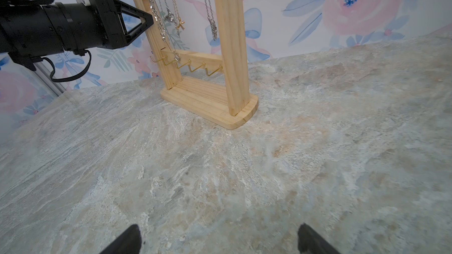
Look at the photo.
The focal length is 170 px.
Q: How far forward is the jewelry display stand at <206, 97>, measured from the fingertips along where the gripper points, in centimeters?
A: about 29.3 cm
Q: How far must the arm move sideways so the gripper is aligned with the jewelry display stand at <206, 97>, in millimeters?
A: 36 mm to the left
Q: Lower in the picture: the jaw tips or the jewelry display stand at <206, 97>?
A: the jaw tips
